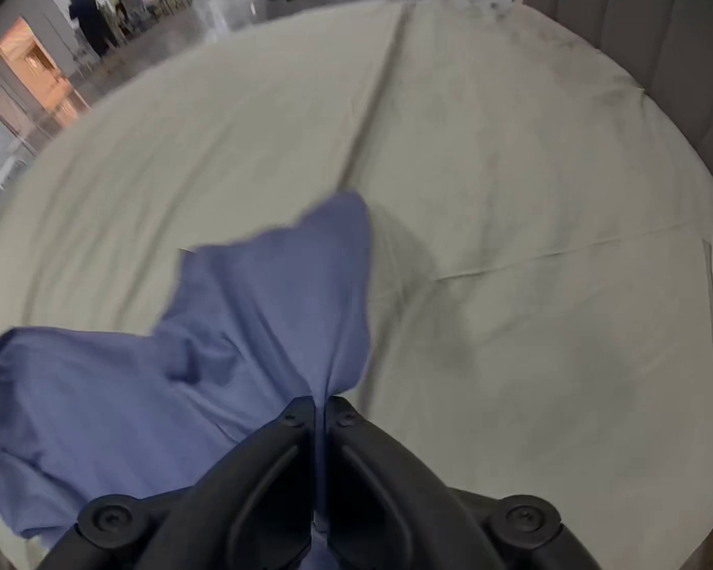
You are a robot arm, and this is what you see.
which farther the point at (363, 379) vs the point at (131, 166)	point at (131, 166)
real distance the point at (127, 98) to the point at (305, 121) (cm)	57
the point at (127, 98) depth beyond the point at (342, 183) (cm)	21
true distance the point at (131, 166) to the point at (342, 183) (cm)	33
farther from lens, the point at (305, 121) or the point at (288, 42)	point at (288, 42)
the point at (262, 46) depth (cm)	42
